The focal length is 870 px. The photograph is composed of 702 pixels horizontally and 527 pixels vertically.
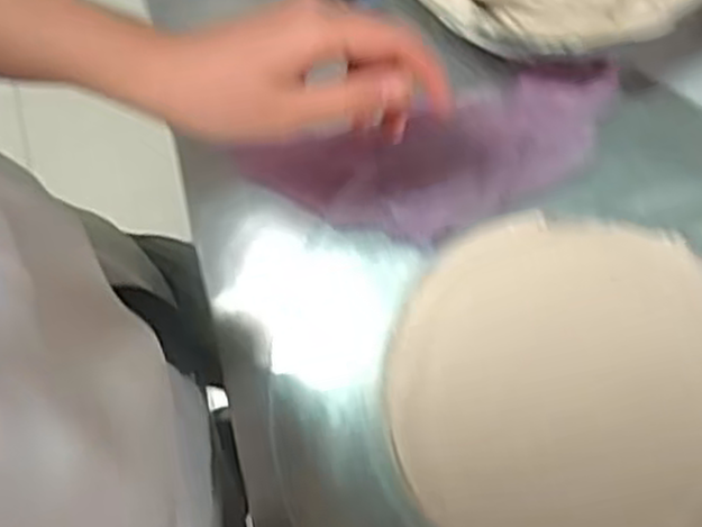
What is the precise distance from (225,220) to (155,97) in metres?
0.211

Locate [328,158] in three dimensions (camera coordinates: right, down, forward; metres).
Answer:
(-0.013, -0.067, 0.547)

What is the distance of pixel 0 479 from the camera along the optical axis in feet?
0.803

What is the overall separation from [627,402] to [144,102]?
0.273 m

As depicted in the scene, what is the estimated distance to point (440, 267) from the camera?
457mm

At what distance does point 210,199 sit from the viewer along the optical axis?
0.562 metres

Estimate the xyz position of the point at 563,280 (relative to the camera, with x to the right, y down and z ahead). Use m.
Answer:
(0.111, 0.008, 0.447)

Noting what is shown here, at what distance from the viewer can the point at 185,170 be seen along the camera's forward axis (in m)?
0.556

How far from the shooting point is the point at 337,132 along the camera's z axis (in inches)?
21.71

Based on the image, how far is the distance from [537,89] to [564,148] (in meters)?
0.042

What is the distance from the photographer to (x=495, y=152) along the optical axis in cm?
53.1

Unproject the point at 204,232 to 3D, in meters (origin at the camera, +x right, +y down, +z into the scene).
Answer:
(-0.093, -0.022, 0.564)

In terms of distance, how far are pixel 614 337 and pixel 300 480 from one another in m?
0.271

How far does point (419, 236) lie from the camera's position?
550 millimetres

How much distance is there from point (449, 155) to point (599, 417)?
0.186m

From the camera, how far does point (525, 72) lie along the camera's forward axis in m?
0.547

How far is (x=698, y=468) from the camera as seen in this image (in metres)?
0.425
